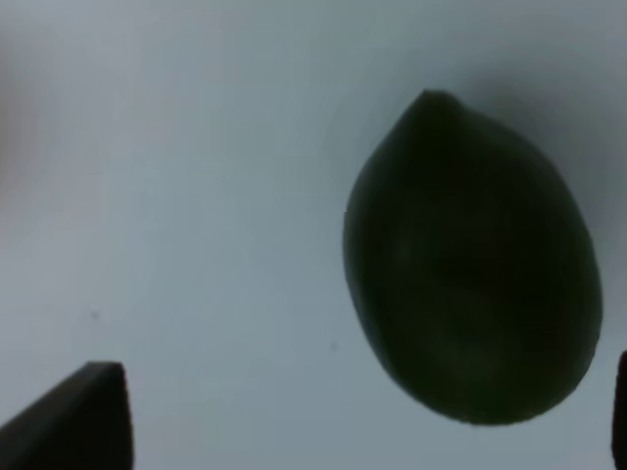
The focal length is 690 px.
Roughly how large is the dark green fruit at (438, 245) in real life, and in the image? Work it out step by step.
Real span ≈ 6.9 cm
Endpoints: (356, 184), (592, 360)
Apparent span = √((592 - 356)² + (360 - 184)²) = 294 px
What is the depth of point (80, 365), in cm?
23.5
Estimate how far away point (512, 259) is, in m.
0.146
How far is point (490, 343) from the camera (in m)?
0.148
